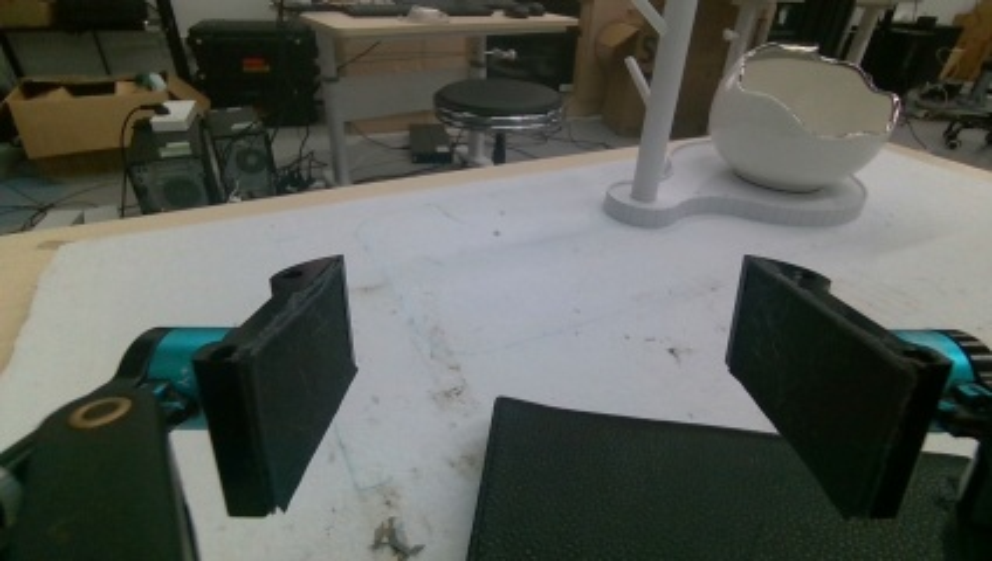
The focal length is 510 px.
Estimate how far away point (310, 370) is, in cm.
8.3
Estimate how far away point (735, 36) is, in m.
2.145
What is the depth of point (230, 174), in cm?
152.1
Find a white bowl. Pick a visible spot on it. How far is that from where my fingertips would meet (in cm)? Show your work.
Where the fingertips would meet: pixel (539, 313), depth ≈ 11.4 cm
White bowl: pixel (782, 143), depth ≈ 38.9 cm
Forward = object depth - fingertip depth = 38.9 - 11.4 = 27.5 cm
Right of the fingertips ≈ 21.1 cm
Down from the fingertips ≈ -11.3 cm
Straight-line distance = √(forward² + right² + down²) = √(27.5² + 21.1² + (-11.3)²) = 36.5 cm
